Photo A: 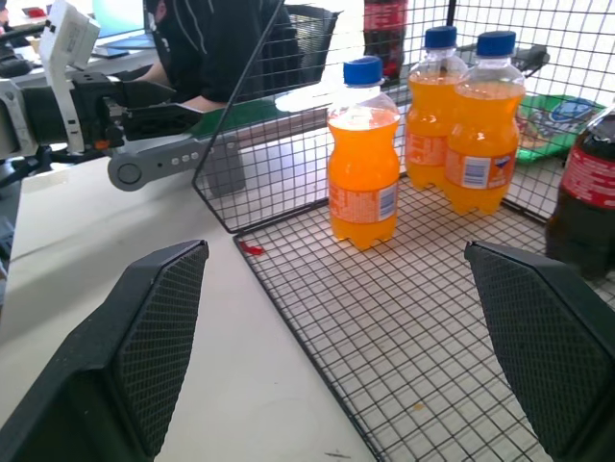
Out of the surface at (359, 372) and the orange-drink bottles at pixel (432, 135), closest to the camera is the surface at (359, 372).
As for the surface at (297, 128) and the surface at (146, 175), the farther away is the surface at (297, 128).
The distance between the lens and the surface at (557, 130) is nineteen inches.
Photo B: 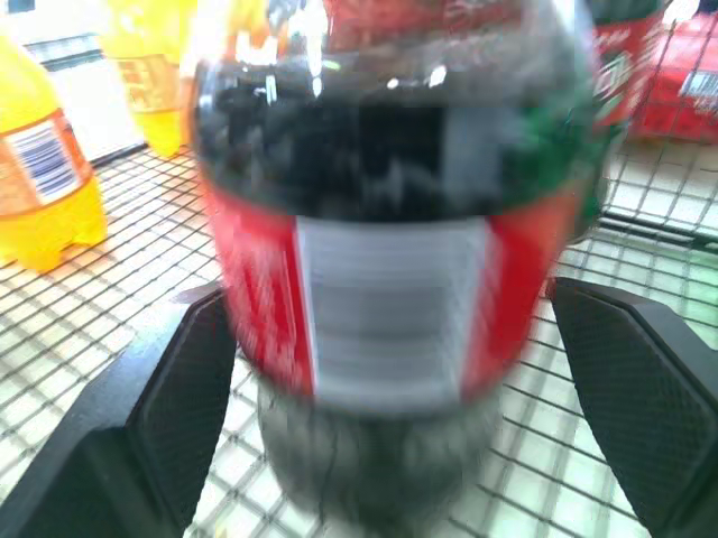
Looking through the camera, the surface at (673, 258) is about eight inches away.
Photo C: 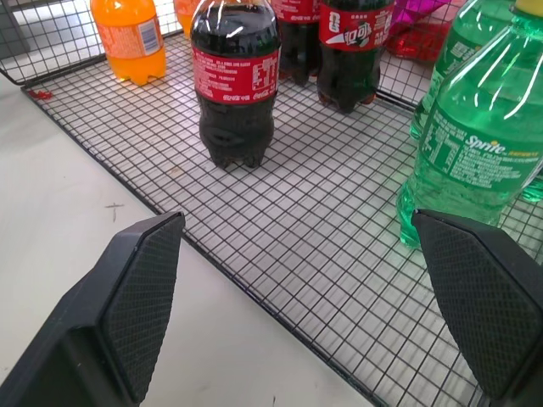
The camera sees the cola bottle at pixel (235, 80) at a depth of nine inches.
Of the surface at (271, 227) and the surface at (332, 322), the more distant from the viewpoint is the surface at (271, 227).
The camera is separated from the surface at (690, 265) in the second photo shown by eight inches.
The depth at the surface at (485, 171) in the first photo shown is thirteen inches.
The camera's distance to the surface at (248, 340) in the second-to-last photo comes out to three inches.
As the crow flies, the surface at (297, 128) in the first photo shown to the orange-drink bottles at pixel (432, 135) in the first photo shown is seven inches.
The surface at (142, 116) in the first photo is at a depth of fourteen inches.
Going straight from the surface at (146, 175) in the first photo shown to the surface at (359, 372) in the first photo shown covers eleven inches.
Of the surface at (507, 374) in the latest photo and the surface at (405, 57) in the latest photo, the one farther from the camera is the surface at (405, 57) in the latest photo.
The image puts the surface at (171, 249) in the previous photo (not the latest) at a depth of nine inches.
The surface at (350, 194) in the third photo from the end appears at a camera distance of twelve inches.
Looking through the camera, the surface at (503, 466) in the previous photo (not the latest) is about five inches away.
